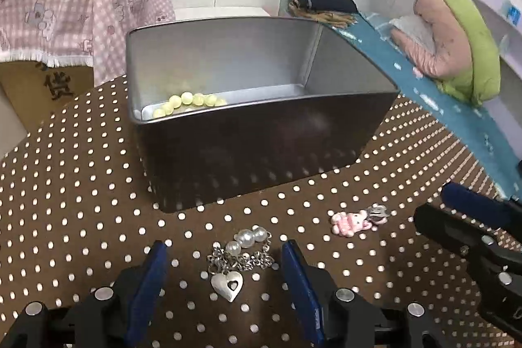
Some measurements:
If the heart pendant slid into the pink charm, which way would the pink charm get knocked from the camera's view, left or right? right
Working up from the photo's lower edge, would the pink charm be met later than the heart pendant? yes
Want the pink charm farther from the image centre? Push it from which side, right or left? left
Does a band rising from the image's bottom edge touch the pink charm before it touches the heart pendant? no
